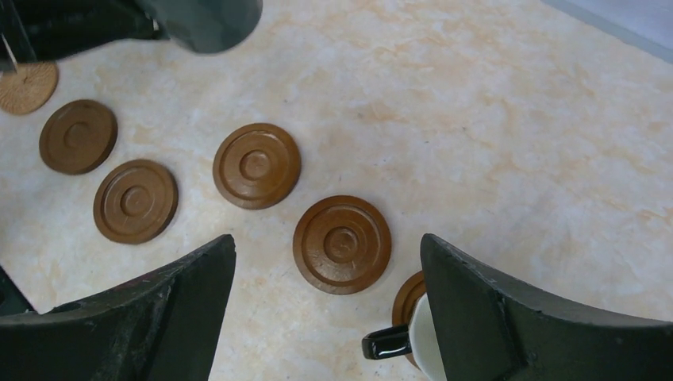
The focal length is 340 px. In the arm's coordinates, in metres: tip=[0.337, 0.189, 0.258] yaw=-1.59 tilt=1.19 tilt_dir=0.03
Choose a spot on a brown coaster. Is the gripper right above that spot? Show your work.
Brown coaster: pixel (342, 245)
Going straight down, the gripper lands at: (356, 278)
Gap right in the image ≈ -0.016 m
Gap up in the image ≈ 0.036 m
Image right, in the arm's axes = (cos(yaw), sin(yaw)) = (cos(-1.59), sin(-1.59)) = (-0.019, -1.000)
Image up, in the arm's axes = (-sin(yaw), cos(yaw)) = (1.000, -0.019)
Move = gap right × image right + gap up × image up = -0.016 × (-0.019, -1.000) + 0.036 × (1.000, -0.019) = (0.036, 0.015) m
Target = tip + move = (0.337, 0.189) + (0.036, 0.015) = (0.373, 0.204) m
Length of the move = √(0.036² + 0.015²) = 0.039 m
Lined up (within 0.02 m)? 0.039 ≥ 0.02, so no
